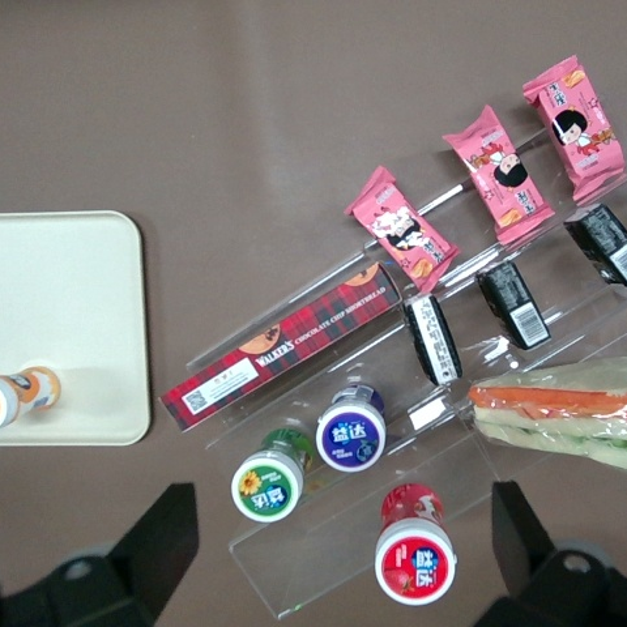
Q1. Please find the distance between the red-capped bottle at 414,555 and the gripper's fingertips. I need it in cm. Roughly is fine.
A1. 21

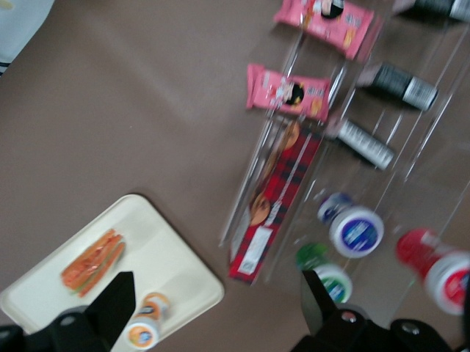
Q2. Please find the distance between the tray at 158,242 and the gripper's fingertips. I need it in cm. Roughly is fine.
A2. 39

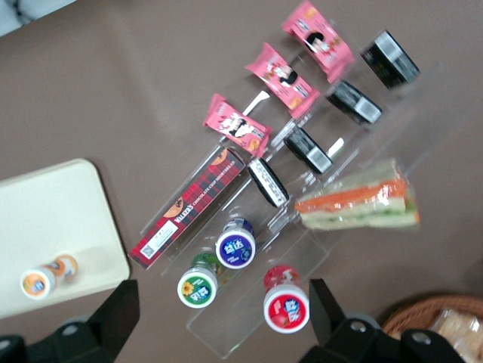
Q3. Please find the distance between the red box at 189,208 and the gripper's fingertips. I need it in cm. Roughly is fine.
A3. 31

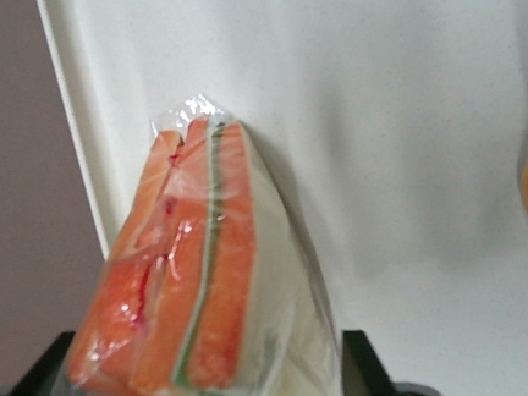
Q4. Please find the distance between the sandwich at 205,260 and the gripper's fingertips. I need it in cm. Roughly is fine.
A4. 4

